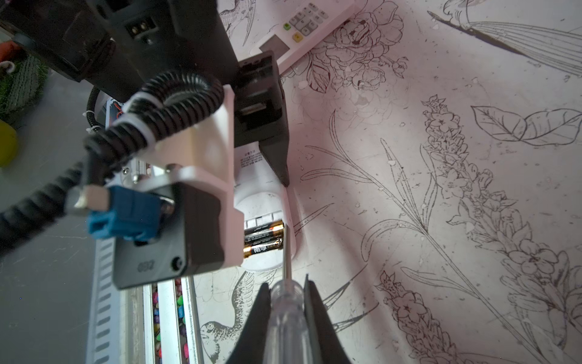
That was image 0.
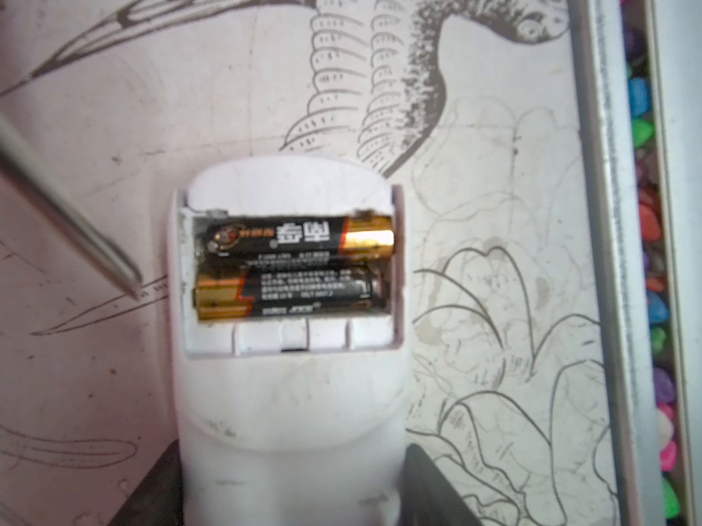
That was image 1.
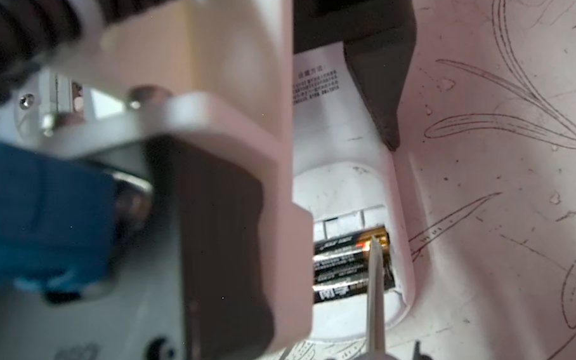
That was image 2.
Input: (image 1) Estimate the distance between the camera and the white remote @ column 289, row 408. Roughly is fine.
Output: Around 0.08 metres
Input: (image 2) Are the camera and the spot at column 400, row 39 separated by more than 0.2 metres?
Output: No
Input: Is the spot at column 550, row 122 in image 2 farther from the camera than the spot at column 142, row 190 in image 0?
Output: Yes
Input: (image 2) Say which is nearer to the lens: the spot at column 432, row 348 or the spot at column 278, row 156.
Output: The spot at column 278, row 156
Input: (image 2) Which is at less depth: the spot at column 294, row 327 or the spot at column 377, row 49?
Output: The spot at column 294, row 327
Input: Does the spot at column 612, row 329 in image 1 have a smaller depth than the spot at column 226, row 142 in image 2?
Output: No
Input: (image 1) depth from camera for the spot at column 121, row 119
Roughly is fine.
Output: Around 0.08 metres
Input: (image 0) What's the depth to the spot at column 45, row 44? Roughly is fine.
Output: Around 0.21 metres
